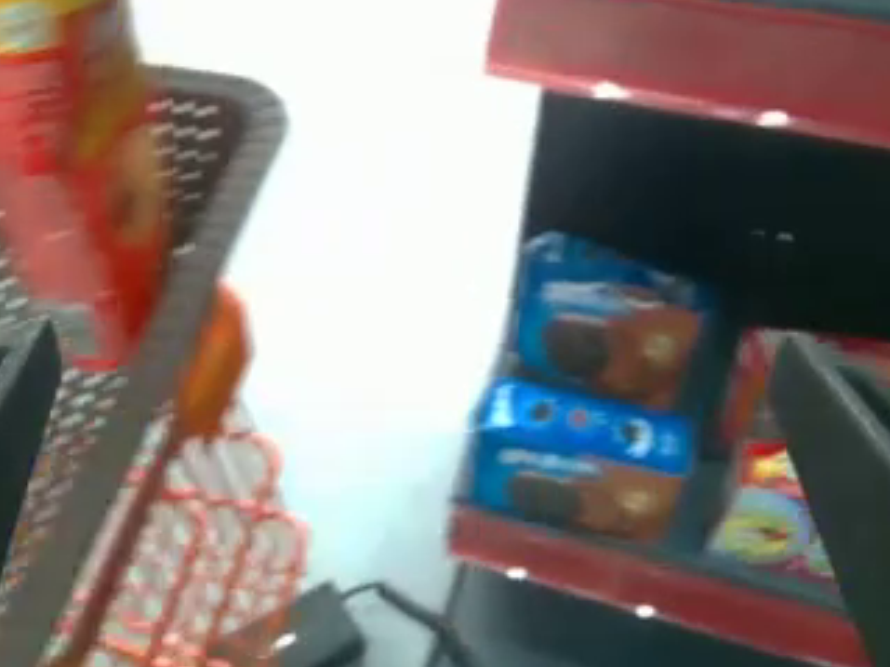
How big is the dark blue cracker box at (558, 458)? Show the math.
Physical span ≈ 11.5 cm
Edges: (474, 439), (681, 486)
Span in the image = √((681 − 474)² + (486 − 439)²) = 212 px
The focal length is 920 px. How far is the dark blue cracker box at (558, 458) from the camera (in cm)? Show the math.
Distance from the camera = focal length × physical span / span in the image = 920 × 11.5 / 212 = 49.9 cm
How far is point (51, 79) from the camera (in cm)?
23.1
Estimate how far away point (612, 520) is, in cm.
53.9
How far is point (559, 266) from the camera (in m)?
0.566
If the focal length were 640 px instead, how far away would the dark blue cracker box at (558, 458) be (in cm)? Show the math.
Distance from the camera = focal length × physical span / span in the image = 640 × 11.5 / 212 = 34.7 cm
